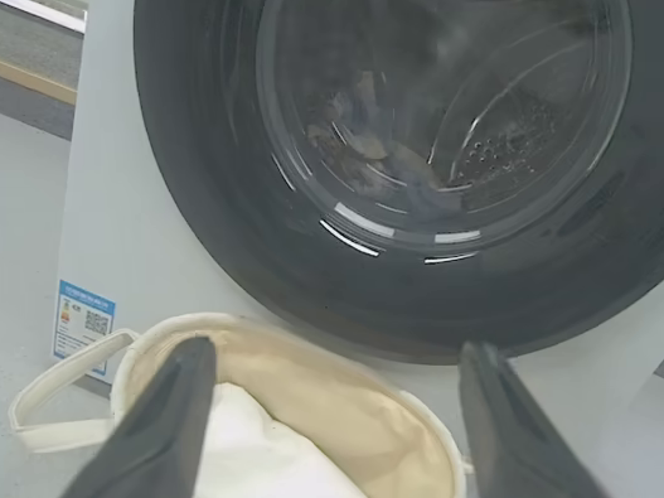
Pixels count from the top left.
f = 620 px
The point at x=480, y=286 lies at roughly 21.7 inches from the camera.
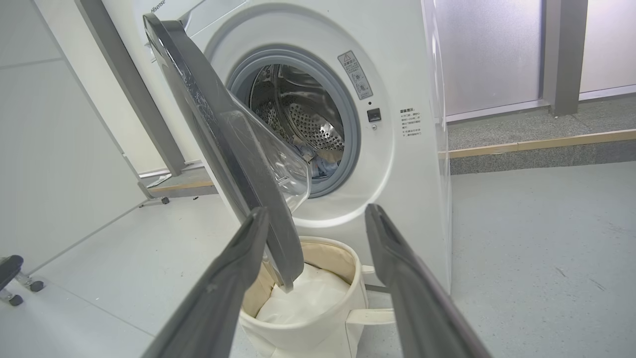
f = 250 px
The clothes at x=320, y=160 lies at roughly 25.9 inches from the camera.
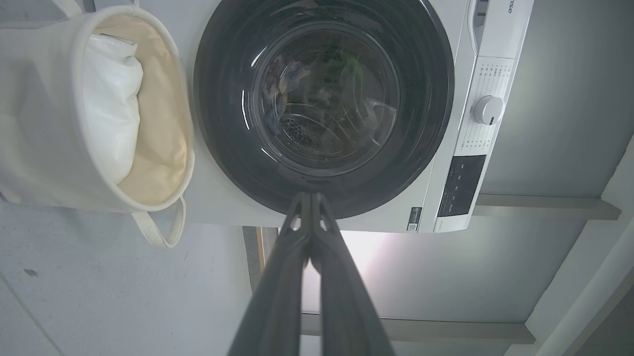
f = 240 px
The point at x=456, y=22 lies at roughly 16.1 inches from the camera.
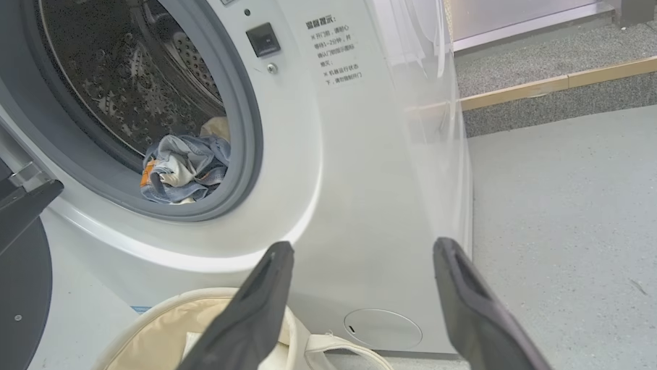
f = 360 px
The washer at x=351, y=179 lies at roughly 13.2 inches from the camera.
